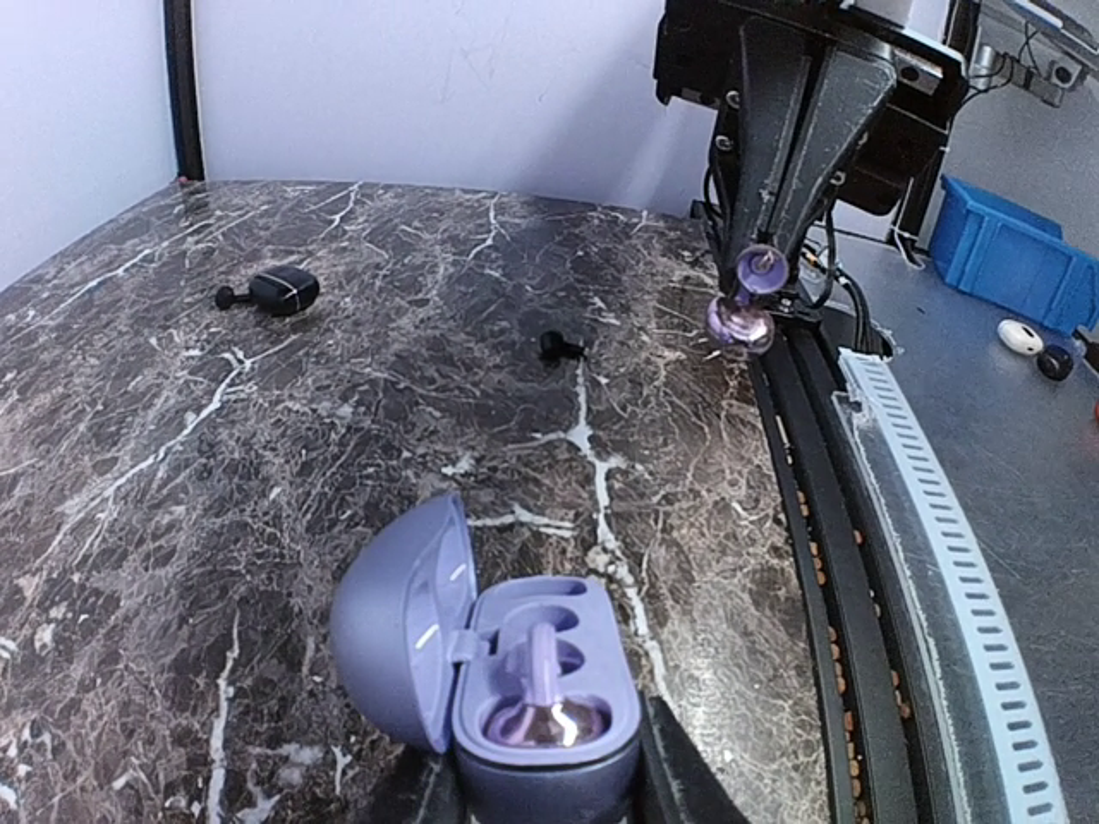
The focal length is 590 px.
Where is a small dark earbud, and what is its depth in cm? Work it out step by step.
Pixel: (553, 344)
Opposite edges: (540, 347), (584, 347)
Size in the image = 584 − 540 = 44 px
Actual size ≈ 3.0 cm
Depth = focal length × actual size / size in the image = 590 × 3.0 / 44 = 40.2 cm
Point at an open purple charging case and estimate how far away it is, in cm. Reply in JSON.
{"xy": [516, 663], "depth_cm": 8.4}
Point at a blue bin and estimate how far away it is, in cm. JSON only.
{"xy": [1017, 261], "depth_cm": 52.5}
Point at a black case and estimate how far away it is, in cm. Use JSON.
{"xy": [284, 289], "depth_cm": 39.3}
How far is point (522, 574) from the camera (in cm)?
24.7
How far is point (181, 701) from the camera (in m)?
0.180
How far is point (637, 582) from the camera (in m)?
0.248
